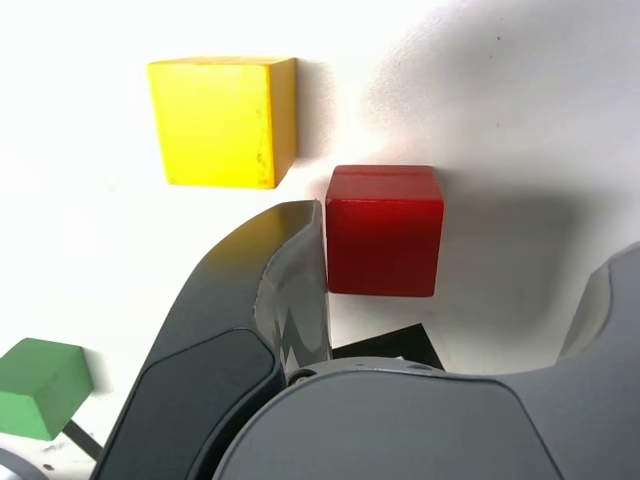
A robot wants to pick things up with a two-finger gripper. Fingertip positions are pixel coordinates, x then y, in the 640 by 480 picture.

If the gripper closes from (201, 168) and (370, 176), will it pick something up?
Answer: No

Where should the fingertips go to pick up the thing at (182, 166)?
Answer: [[244, 20], [246, 191]]

